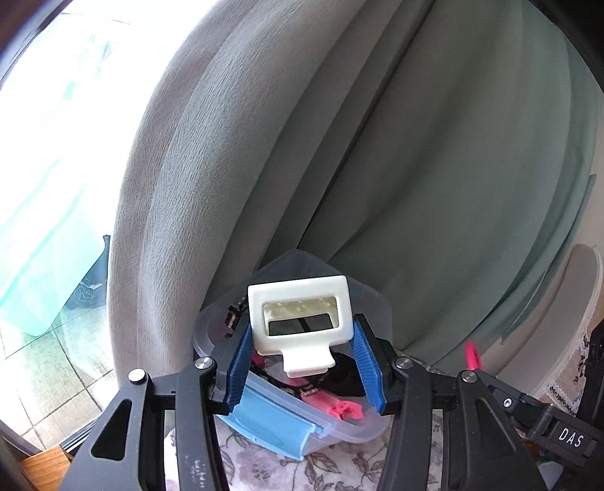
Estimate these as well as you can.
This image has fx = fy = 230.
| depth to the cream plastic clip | 0.112 m |
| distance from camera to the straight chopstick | no straight chopstick in view |
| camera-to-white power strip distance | no white power strip in this image |
